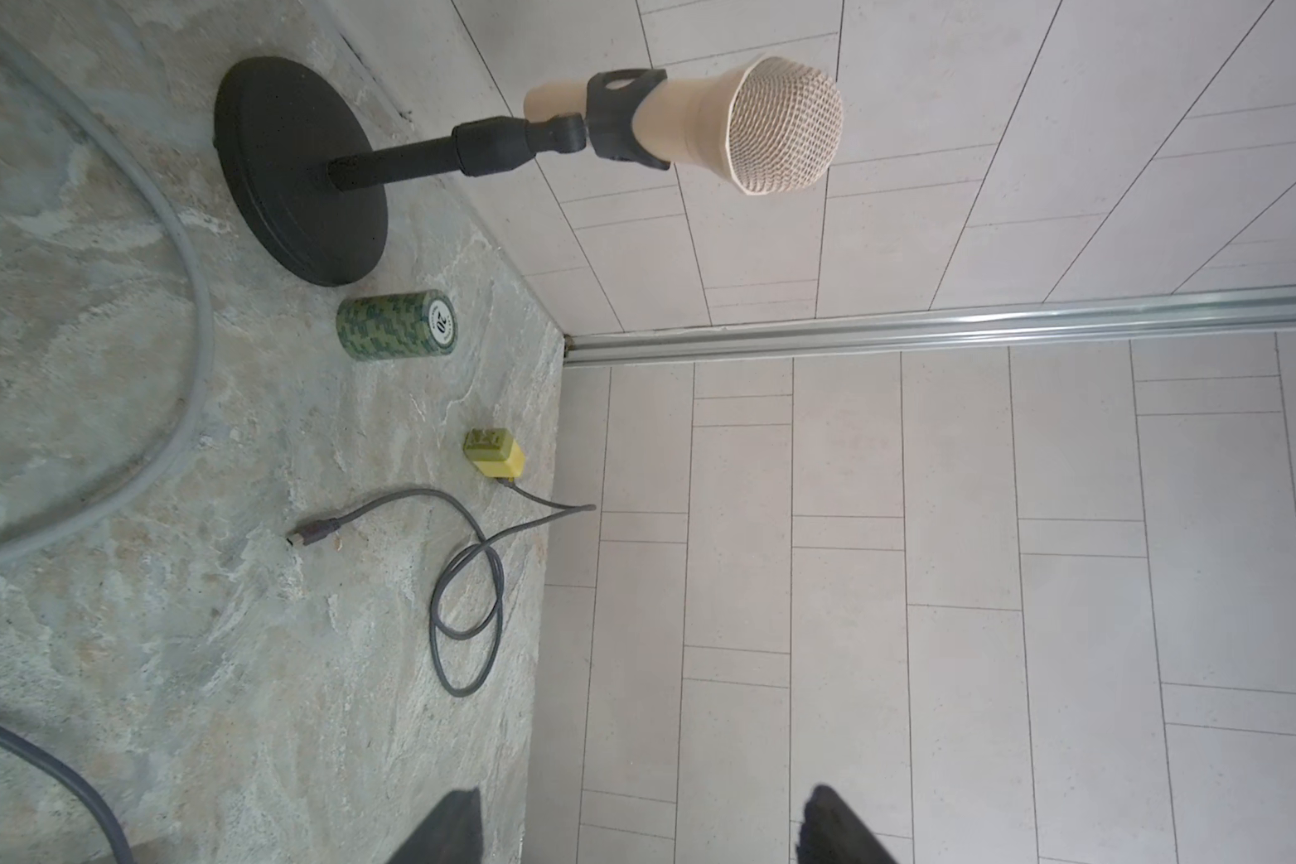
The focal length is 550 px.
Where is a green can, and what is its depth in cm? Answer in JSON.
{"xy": [390, 326], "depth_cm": 34.9}
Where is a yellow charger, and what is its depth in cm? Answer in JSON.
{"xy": [495, 451], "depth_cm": 49.3}
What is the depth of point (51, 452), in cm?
22.0
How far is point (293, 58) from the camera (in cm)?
32.6
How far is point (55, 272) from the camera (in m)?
0.221
